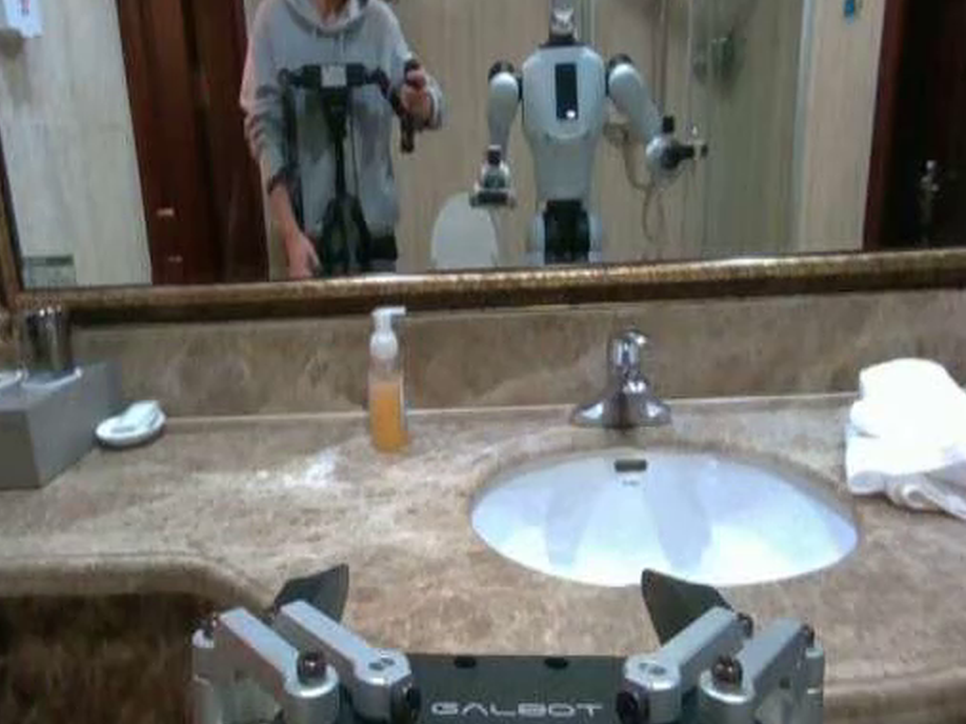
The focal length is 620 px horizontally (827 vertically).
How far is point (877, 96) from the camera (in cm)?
168.3
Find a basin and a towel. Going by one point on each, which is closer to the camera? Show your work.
Basin: at (665, 513), depth ≈ 73.7 cm
Towel: at (925, 441), depth ≈ 57.4 cm
Comparison: 57.4 < 73.7
Answer: towel
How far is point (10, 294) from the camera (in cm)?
83.2
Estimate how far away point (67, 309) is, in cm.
83.8
